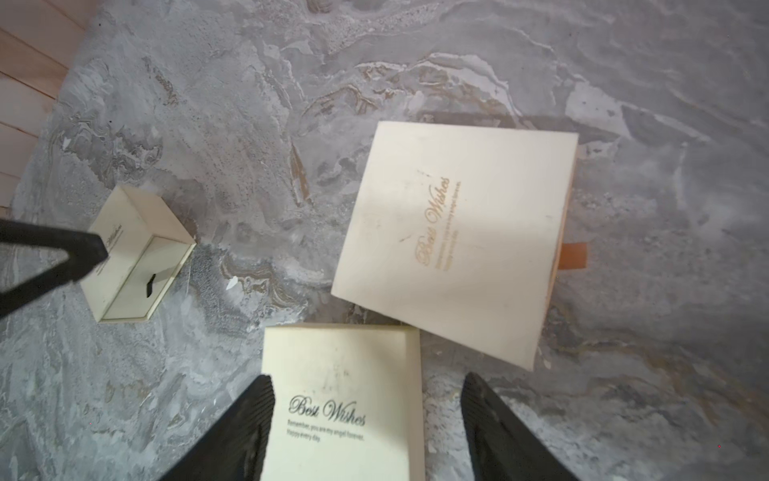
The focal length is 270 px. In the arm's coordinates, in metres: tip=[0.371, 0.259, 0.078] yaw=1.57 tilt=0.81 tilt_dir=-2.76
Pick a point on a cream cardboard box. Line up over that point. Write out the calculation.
Cream cardboard box: at (452, 247)
Going straight down, the gripper lands at: (395, 374)
Offset right in the picture ≈ 0.029 m
Offset up in the picture ≈ 0.053 m
Picture right, in the arm's axes = (cos(yaw), sin(yaw)) = (cos(1.57), sin(1.57)) = (0.001, 1.000)
Picture up, in the arm's axes = (-sin(yaw), cos(yaw)) = (-1.000, 0.001)
Move = offset right × picture right + offset up × picture up = 0.029 × (0.001, 1.000) + 0.053 × (-1.000, 0.001) = (-0.053, 0.029) m
New position = tip + move = (0.371, 0.259) + (-0.053, 0.029) = (0.318, 0.288) m
Distance to move = √((-0.053)² + 0.029²) = 0.060 m
Lined up to begin with (within 0.02 m)? 0.060 ≥ 0.02, so no
